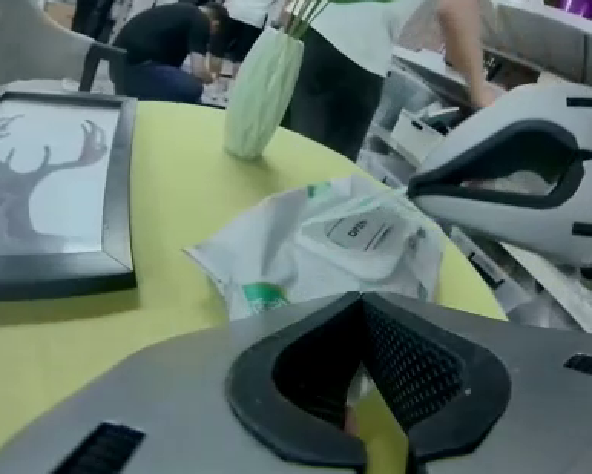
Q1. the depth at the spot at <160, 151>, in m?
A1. 0.192

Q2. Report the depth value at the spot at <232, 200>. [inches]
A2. 7.5

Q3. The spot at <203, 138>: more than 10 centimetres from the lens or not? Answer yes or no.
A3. Yes.

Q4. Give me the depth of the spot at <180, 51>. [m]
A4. 1.049

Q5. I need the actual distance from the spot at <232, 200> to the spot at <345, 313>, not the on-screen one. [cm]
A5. 13.2

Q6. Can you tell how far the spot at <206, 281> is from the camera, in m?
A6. 0.139

